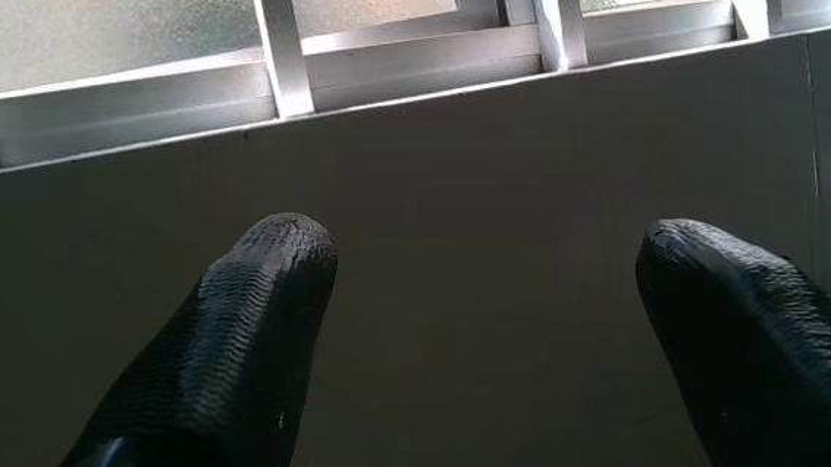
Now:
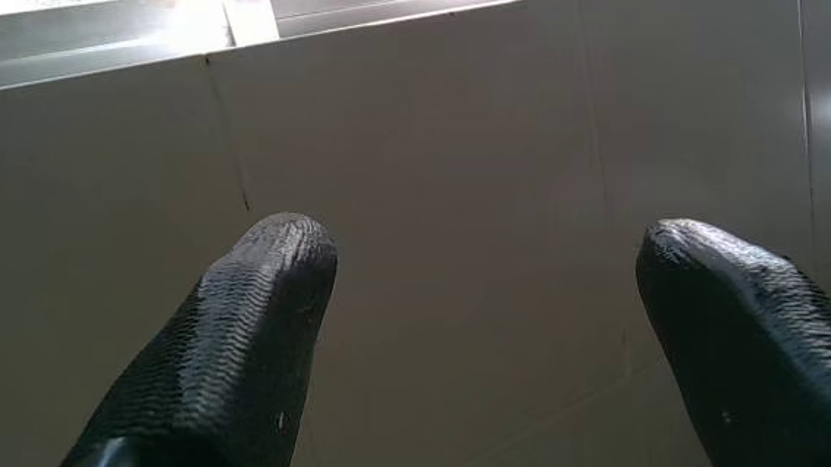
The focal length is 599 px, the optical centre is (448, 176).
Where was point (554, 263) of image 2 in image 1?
[557, 320]
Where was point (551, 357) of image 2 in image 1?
[553, 409]
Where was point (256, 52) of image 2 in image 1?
[290, 127]
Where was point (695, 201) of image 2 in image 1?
hidden
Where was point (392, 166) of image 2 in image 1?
[407, 227]
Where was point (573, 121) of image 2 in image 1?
[578, 189]
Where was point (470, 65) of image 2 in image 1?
[481, 138]
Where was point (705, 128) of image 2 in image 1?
[711, 197]
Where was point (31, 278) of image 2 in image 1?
[94, 314]
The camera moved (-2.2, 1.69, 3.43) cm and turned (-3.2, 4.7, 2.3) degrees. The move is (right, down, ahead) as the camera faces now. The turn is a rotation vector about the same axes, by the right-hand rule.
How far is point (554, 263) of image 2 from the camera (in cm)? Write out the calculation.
Match in image 1: (557, 320)
Lens distortion: small
With the camera's turn undone = (557, 320) rotated by (3.2, -4.7, -2.3) degrees = (511, 280)
Shift in x = 511 − 554 = -43 px
Pixels from centre = 511 − 448 = 63 px
Depth = (focal length × move right − pixels from centre × move ahead) / shift = (599 × (-2.2) − 63 × 3.43) / (-43) = (-1317.8 − 216.09) / (-43) = -1533.89 / (-43) = 35.7 cm
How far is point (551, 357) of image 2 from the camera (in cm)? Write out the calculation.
Match in image 1: (553, 409)
Lens distortion: small
With the camera's turn undone = (553, 409) rotated by (3.2, -4.7, -2.3) degrees = (510, 366)
Shift in x = 510 − 551 = -41 px
Pixels from centre = 510 − 448 = 62 px
Depth = (focal length × move right − pixels from centre × move ahead) / shift = (599 × (-2.2) − 62 × 3.43) / (-41) = (-1317.8 − 212.66) / (-41) = -1530.46 / (-41) = 37.3 cm
